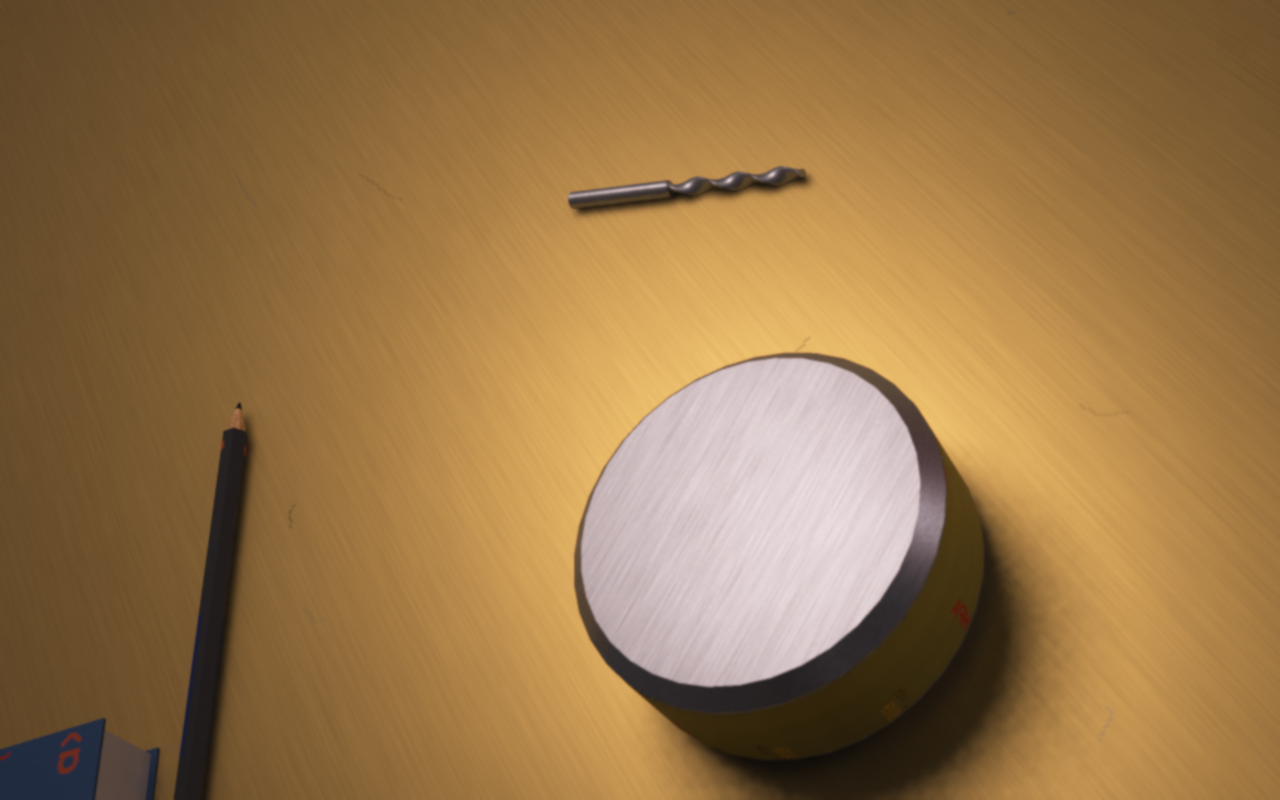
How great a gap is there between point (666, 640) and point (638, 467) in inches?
1.74

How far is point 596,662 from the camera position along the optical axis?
1.293ft

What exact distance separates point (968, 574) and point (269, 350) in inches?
9.62

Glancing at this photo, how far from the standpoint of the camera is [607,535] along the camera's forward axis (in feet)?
1.203

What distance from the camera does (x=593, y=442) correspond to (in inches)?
16.92

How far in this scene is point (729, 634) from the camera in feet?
1.114

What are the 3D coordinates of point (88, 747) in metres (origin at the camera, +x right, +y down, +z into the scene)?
(-0.138, 0.087, 0.423)

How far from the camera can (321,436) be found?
0.476 meters

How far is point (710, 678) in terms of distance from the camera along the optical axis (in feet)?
1.103

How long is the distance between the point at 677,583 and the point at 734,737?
3.4cm

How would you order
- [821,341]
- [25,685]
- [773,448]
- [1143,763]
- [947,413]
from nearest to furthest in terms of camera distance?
1. [1143,763]
2. [773,448]
3. [947,413]
4. [821,341]
5. [25,685]

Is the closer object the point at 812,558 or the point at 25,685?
the point at 812,558

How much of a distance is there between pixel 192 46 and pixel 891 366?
33.3 centimetres

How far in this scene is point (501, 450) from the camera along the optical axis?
443 millimetres

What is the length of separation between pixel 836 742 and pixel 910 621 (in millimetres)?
34

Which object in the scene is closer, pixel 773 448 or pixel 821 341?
pixel 773 448

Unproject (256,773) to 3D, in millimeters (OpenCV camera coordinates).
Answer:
(-96, 94, 423)

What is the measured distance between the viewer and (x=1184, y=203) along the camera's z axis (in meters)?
0.387

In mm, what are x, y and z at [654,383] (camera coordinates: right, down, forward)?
(4, -4, 431)

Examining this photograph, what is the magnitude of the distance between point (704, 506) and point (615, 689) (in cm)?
5.6

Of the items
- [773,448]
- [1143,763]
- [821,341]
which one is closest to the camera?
[1143,763]

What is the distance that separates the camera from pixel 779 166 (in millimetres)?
445

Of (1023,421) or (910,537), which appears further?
(1023,421)
